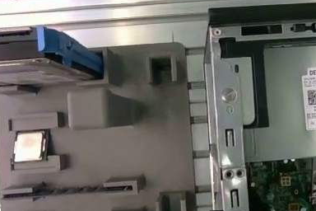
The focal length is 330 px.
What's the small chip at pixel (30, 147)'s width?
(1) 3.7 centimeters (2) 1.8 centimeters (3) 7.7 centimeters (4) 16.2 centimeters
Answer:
(1)
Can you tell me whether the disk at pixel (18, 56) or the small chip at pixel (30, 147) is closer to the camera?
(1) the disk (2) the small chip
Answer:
(1)
